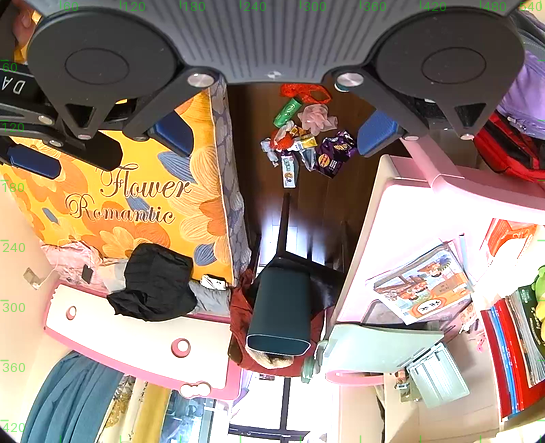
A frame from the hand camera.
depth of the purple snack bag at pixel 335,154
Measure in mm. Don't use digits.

One thousand sixty-six millimetres

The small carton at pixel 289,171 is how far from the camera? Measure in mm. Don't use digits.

One thousand one hundred forty-seven millimetres

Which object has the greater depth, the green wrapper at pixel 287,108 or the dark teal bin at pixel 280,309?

The green wrapper

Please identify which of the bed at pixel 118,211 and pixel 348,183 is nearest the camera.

The bed at pixel 118,211

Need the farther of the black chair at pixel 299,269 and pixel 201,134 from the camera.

The black chair at pixel 299,269

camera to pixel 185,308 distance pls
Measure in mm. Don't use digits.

One thousand one hundred forty-eight millimetres

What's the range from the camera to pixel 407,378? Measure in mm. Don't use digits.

Eight hundred sixty-six millimetres

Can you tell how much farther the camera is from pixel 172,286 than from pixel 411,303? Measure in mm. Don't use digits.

Five hundred fifty-six millimetres

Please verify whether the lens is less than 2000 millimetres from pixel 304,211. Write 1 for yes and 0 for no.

1

